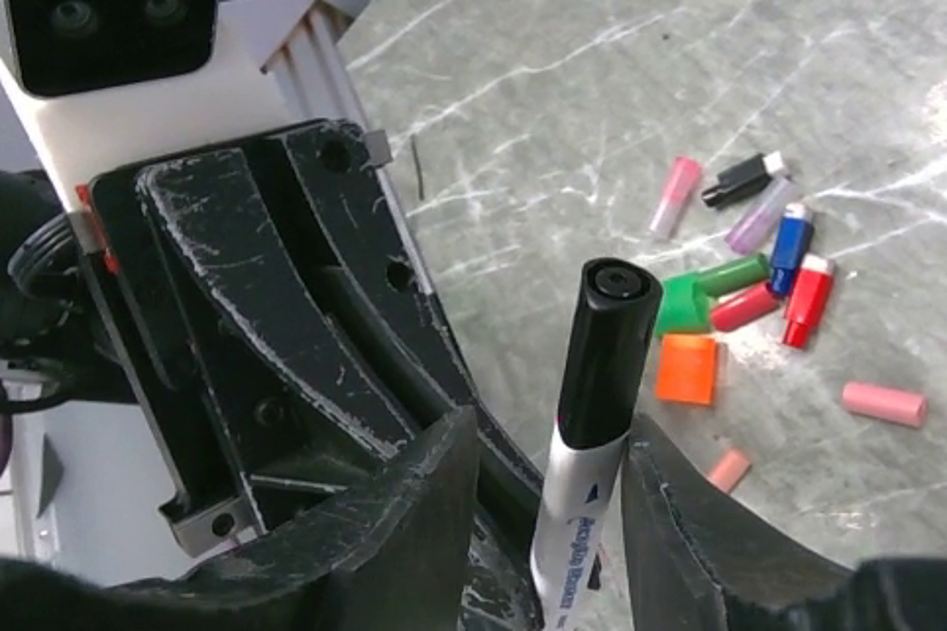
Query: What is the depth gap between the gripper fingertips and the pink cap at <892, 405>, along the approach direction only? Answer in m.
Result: 0.093 m.
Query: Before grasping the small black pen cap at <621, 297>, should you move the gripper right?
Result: Yes.
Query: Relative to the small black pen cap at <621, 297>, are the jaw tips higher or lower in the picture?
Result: Lower.
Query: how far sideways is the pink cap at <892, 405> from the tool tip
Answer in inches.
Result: Right by 5.2 in.
